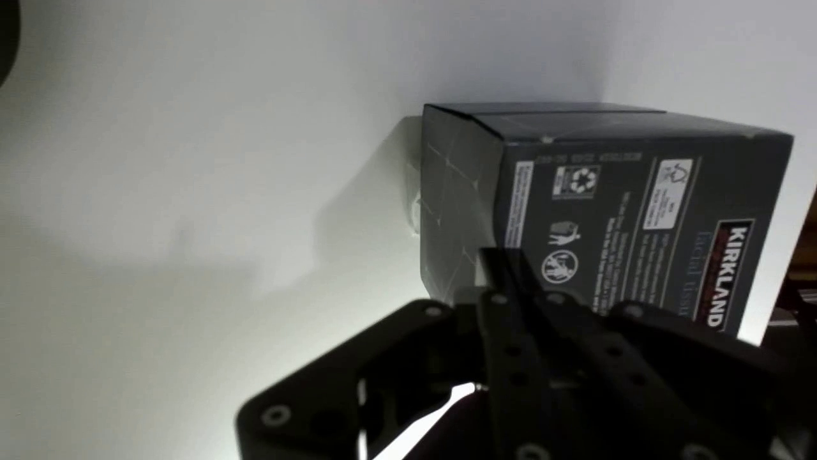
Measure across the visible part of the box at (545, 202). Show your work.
Physical size ≈ 16.7 cm
Edges: (420, 187), (766, 231)
Size in pixels = √((766 - 420)² + (231 - 187)²) = 349 px
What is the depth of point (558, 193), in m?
0.17
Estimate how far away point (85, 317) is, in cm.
37.3
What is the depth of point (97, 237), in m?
0.34
